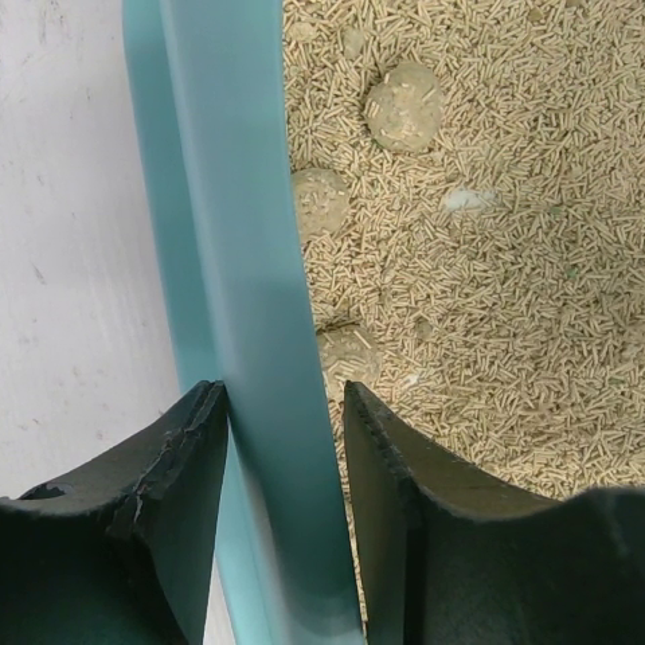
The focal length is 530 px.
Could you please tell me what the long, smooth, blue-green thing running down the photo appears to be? It appears to be the rim of a plastic tray or box.
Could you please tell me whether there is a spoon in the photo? No, there is no spoon in view.
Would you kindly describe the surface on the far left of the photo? It is a whitish surface with some small dark marks and scuffs.
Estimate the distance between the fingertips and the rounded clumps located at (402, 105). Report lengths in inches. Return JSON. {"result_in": 5.0}
